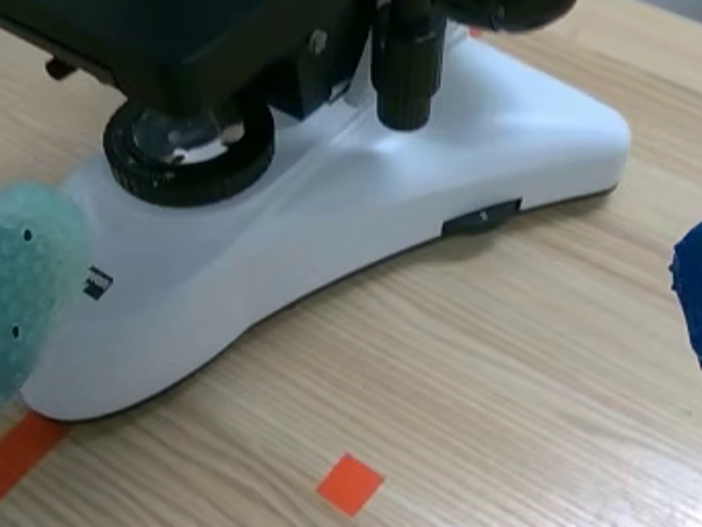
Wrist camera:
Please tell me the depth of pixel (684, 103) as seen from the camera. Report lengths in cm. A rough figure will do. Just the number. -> 46
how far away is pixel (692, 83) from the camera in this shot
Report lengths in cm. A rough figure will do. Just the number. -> 47
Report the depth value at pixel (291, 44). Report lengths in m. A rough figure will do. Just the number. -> 0.21
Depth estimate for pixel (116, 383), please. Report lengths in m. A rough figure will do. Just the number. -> 0.31
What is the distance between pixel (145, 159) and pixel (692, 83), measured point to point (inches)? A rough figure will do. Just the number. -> 13
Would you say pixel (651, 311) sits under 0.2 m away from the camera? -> No
